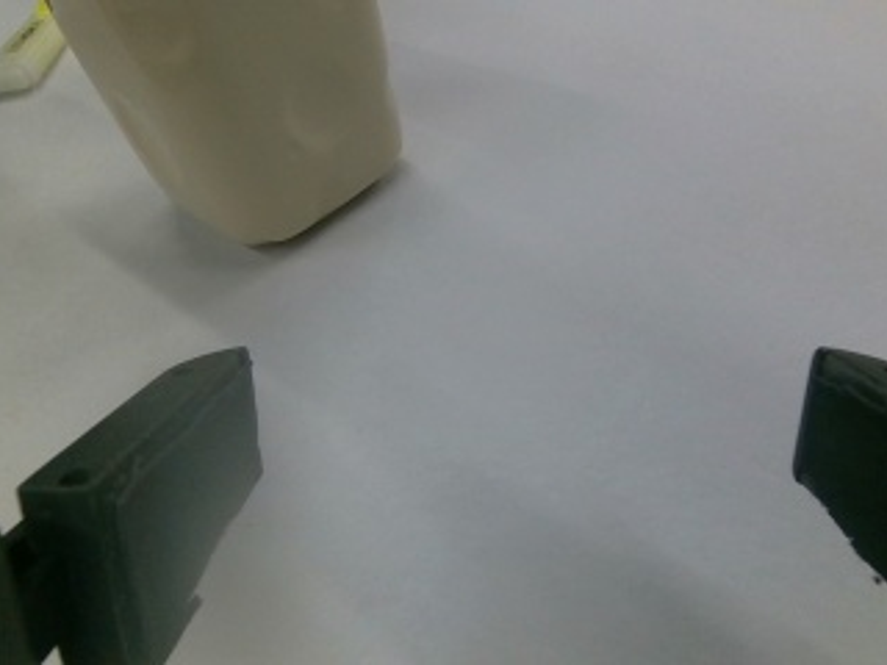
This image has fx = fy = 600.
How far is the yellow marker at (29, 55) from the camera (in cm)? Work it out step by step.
True size ~ 2.8 cm
Edge pixels: (9, 39), (48, 71)
Size in the image = sqrt((48 - 9)**2 + (71 - 39)**2) = 50 px
Depth = focal length * true size / size in the image = 600 * 2.8 / 50 = 33.6 cm
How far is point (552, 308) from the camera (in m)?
0.184
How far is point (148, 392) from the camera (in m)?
0.081
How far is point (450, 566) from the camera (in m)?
0.137
